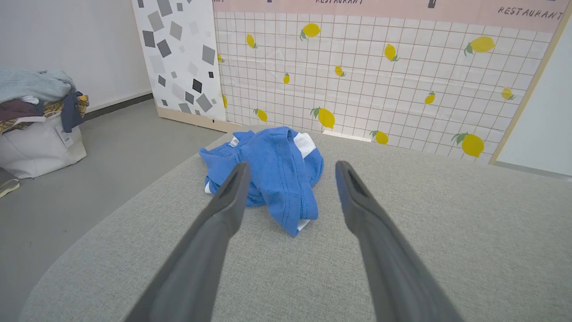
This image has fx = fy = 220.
[request] Depth to the spot at pixel 96,195, please. Reply in plain English.
[reply] The distance from the camera to the spot at pixel 96,195 is 89.4 centimetres.
[request] What is the distance between the camera and the spot at pixel 103,14? Reply in plain English.
[reply] From the lens, the spot at pixel 103,14 is about 135.0 centimetres away.
[request] Q: distance between the spot at pixel 103,14 and the spot at pixel 131,95? Reply in plain English.
[reply] The spot at pixel 103,14 and the spot at pixel 131,95 are 54.8 centimetres apart.
[request] Say how far the spot at pixel 525,175 is from the spot at pixel 288,294. Reply in plain English.
[reply] The estimated distance from the spot at pixel 288,294 to the spot at pixel 525,175 is 48.5 centimetres.
[request] How far off is the spot at pixel 525,175 from whoever took this picture? Reply in plain English.
[reply] Measured from the camera, the spot at pixel 525,175 is 38.1 centimetres away.
[request] Of the spot at pixel 112,197 and the spot at pixel 131,95, is the latter farther from the camera?
[reply] yes
